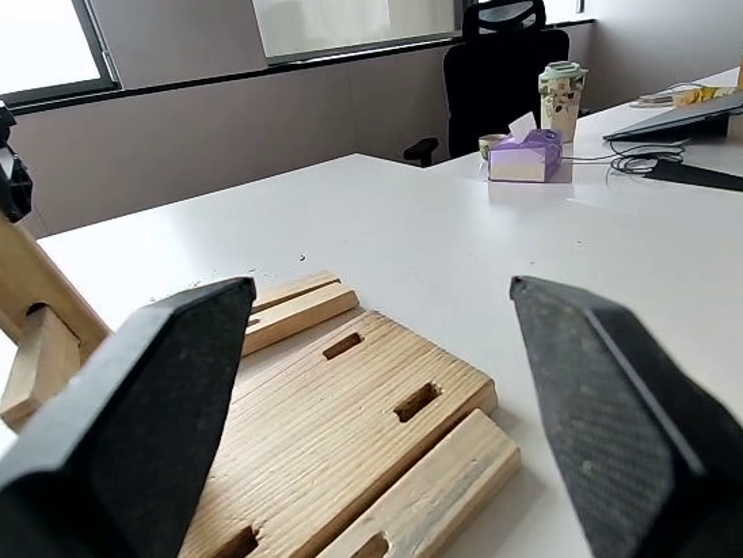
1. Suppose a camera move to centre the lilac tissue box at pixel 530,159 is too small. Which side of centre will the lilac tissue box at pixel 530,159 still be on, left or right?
right
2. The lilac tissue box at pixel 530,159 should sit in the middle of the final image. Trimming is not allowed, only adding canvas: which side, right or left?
right
